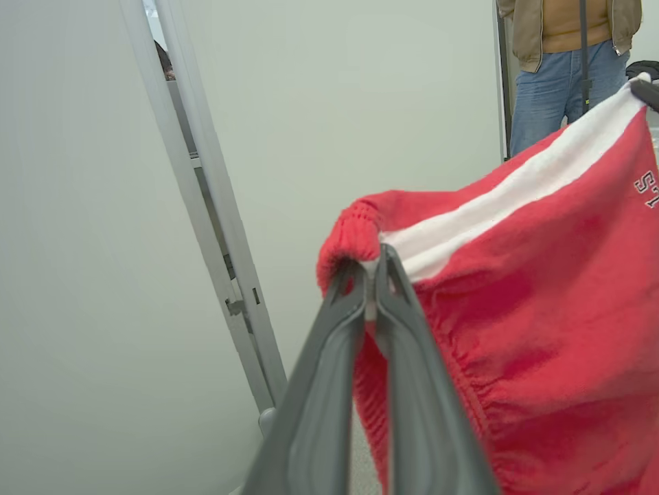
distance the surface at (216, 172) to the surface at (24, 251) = 26 centimeters
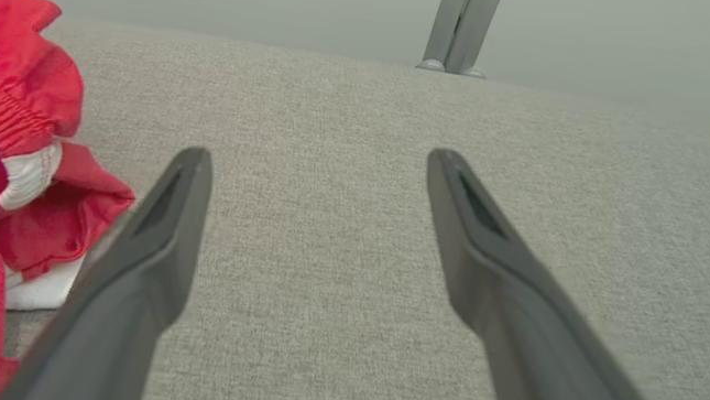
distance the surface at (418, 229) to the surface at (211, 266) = 11 centimeters
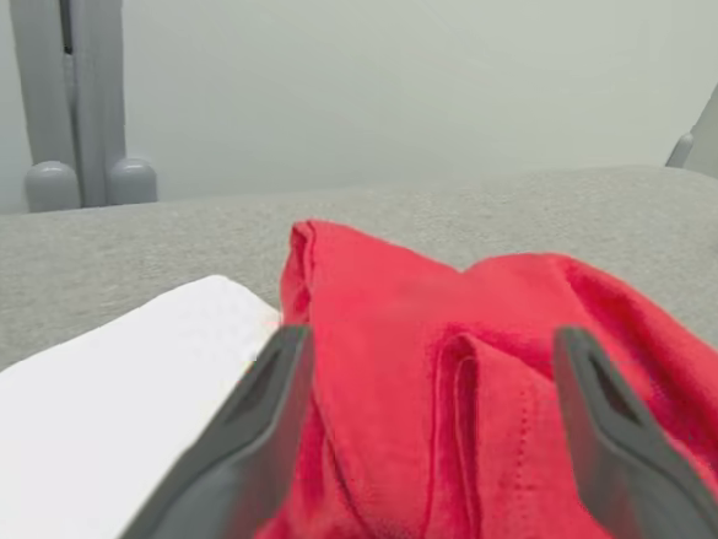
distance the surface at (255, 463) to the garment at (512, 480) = 8 centimeters
